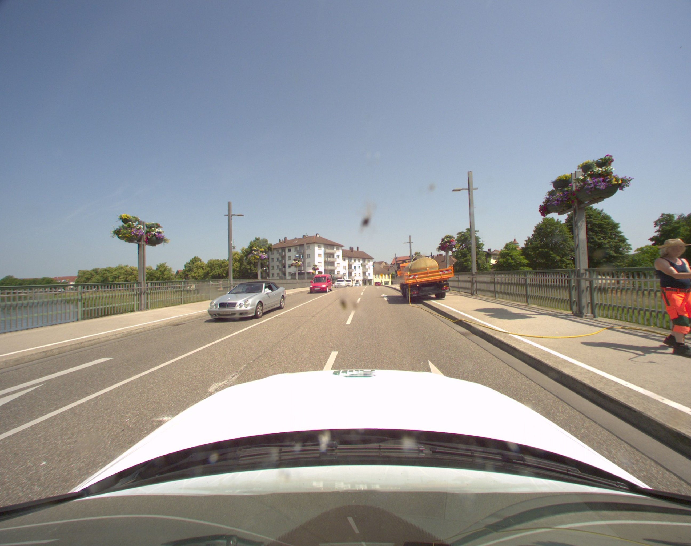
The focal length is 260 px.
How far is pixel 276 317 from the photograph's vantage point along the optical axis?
31.3ft

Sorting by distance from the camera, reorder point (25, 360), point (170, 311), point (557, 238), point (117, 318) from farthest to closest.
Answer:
point (557, 238)
point (170, 311)
point (117, 318)
point (25, 360)

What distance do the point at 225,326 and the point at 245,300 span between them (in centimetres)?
149

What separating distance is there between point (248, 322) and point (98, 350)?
3572mm

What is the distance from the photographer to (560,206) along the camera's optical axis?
7.63 m

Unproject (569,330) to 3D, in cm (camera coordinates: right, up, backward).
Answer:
(478, -126, -564)

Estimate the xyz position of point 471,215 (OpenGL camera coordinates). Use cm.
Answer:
(688, 316, -1462)

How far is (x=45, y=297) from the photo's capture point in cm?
812

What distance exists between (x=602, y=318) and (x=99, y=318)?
1609cm

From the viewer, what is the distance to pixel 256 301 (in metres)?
9.64

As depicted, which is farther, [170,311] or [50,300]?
[170,311]

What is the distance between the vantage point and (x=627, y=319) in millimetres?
5936

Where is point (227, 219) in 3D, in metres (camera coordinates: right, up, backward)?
(-8.87, 3.73, -18.68)

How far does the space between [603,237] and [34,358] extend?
7616 cm

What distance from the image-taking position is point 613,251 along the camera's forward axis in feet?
170

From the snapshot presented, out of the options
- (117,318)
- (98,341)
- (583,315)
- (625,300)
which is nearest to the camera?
(625,300)

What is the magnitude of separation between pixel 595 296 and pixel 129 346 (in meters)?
11.7

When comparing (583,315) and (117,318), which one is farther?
(117,318)

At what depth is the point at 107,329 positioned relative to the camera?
759 centimetres

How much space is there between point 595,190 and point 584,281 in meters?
2.36

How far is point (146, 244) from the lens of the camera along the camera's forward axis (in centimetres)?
1190

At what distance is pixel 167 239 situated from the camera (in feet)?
41.2

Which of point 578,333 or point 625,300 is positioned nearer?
point 578,333
